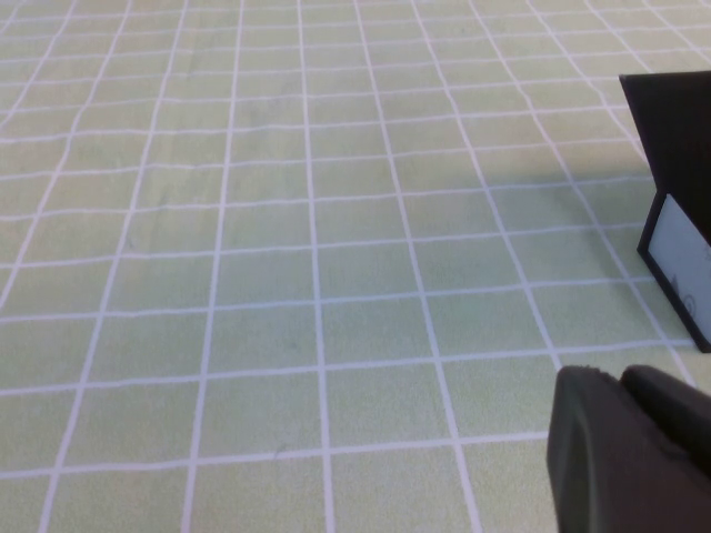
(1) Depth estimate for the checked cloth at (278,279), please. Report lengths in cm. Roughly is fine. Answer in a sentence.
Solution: The scene depth at the checked cloth at (278,279) is 33 centimeters.
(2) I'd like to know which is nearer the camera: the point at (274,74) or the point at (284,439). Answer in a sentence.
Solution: Looking at the point at (274,74) and the point at (284,439), what sits nearer the lens is the point at (284,439).
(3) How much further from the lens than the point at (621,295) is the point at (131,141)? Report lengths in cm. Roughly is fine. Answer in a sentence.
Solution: The point at (131,141) is farther from the camera than the point at (621,295) by 11 centimeters.
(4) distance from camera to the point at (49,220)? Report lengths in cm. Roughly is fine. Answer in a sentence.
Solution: The photo places the point at (49,220) at a depth of 37 centimeters.
